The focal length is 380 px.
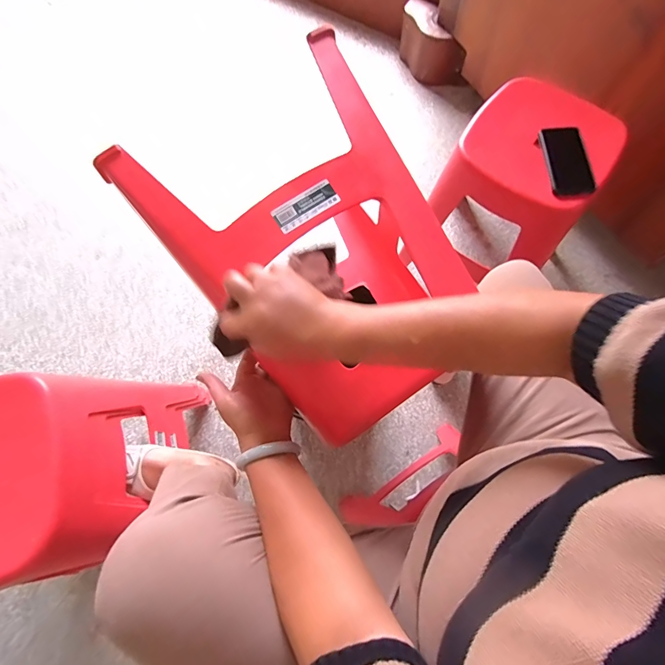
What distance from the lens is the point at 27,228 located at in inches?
51.04

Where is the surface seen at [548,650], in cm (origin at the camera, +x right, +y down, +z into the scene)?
(11.4, 16.7, 20.2)

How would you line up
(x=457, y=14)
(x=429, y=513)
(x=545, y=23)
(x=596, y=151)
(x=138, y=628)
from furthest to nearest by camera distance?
(x=457, y=14)
(x=545, y=23)
(x=596, y=151)
(x=429, y=513)
(x=138, y=628)

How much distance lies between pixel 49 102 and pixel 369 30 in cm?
128.0

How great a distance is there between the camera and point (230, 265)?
0.46m

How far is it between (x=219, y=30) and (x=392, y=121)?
845 mm

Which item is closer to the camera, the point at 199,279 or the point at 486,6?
the point at 199,279

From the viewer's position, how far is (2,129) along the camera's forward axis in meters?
1.42

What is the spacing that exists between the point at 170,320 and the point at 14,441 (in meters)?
0.66

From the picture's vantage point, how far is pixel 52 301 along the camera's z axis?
48.14 inches

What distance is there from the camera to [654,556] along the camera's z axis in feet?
0.65

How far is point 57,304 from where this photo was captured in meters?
1.22

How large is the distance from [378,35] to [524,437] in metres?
1.71

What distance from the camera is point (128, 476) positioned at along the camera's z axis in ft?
2.25

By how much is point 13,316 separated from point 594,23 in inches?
72.83

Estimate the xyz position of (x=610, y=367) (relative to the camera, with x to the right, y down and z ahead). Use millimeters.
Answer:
(189, 24, 261)

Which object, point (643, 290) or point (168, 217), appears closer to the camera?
point (168, 217)

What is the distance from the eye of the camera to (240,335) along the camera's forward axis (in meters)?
0.41

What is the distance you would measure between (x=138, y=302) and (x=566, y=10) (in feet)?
4.82

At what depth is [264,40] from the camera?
1.59 m

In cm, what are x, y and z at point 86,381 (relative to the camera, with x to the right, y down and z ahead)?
(-42.5, 8.5, 66.3)

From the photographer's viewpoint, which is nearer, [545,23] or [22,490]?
[22,490]

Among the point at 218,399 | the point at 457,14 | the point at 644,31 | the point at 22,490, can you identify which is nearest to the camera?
the point at 218,399
